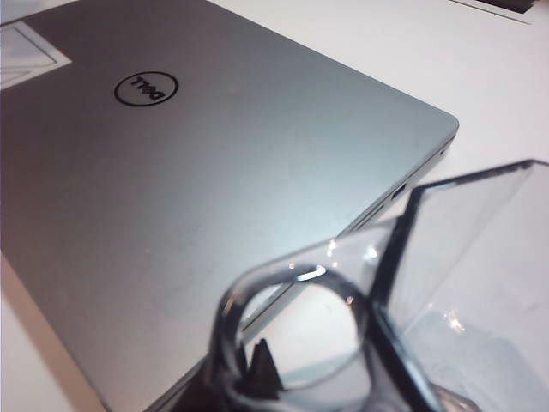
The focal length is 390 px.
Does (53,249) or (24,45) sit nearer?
(53,249)

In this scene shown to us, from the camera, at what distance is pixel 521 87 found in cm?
28.9

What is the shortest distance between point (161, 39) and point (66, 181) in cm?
14.7

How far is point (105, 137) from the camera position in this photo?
0.22 metres

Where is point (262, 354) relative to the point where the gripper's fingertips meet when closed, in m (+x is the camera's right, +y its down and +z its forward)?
(0.002, 0.025, 0.065)

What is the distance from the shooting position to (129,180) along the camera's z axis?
19.9 centimetres

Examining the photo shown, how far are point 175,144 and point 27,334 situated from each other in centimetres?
11.3

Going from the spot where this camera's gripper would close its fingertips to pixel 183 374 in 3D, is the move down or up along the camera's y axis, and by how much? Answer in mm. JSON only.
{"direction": "down", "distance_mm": 23}

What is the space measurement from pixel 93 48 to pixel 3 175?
128 mm

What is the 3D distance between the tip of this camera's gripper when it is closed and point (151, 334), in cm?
6.6

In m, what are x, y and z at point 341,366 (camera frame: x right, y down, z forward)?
(0.025, 0.065, 0.158)

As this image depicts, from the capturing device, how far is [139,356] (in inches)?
5.59

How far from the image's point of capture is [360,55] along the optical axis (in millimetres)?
318

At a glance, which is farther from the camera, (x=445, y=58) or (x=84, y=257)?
(x=445, y=58)

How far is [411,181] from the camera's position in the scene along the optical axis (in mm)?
214

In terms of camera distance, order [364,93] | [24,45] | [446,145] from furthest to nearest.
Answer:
[24,45] → [364,93] → [446,145]

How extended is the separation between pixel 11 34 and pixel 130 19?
9.0 cm

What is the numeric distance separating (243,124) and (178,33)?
121 mm

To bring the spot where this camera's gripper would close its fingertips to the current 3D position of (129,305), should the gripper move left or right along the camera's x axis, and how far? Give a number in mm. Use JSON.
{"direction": "left", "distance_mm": 50}

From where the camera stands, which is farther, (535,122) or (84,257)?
(535,122)

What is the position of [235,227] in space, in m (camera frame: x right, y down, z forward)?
(-0.020, 0.011, 0.179)

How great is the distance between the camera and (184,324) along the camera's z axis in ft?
0.49

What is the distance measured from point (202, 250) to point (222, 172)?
0.156ft

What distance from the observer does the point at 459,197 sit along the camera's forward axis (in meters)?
0.22

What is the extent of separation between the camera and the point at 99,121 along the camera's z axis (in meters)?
0.23

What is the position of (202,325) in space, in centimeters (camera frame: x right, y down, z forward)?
(-3.0, 4.6, 14.9)

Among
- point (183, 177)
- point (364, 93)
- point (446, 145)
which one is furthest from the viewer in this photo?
point (364, 93)
